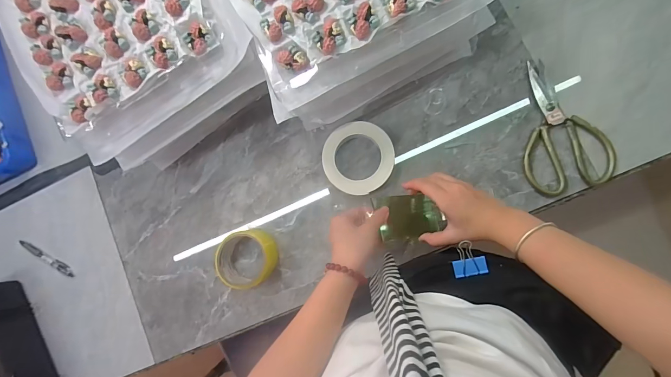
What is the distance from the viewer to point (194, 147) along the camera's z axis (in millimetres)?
592

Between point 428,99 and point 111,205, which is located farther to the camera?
point 111,205

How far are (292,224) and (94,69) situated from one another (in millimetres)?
354

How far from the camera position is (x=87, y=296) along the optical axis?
625 mm

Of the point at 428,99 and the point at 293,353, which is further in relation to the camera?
the point at 428,99

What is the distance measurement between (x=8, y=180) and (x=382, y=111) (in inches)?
28.55

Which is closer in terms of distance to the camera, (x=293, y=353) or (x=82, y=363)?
(x=293, y=353)

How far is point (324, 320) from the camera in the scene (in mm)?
363

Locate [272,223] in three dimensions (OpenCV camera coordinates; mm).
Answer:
(-109, 61, 561)

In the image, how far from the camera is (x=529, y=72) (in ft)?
1.64

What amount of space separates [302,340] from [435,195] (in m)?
0.25

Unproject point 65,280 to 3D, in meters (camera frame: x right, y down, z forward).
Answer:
(-0.524, 0.179, 0.630)

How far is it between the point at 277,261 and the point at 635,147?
57.6 cm

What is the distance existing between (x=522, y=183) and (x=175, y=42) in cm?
52.8

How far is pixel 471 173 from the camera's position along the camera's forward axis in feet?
1.69

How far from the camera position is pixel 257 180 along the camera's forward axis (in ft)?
1.90

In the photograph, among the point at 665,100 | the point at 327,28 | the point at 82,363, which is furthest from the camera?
the point at 82,363

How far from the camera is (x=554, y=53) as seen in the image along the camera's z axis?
513 millimetres

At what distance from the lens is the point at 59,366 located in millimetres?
609

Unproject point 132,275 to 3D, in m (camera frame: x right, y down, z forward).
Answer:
(-0.379, 0.162, 0.606)

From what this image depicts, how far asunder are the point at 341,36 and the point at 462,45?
8.24 inches

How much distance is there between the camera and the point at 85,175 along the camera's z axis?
63.3 centimetres

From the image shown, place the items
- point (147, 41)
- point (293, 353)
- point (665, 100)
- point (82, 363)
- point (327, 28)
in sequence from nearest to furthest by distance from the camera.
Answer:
point (293, 353) → point (327, 28) → point (147, 41) → point (665, 100) → point (82, 363)
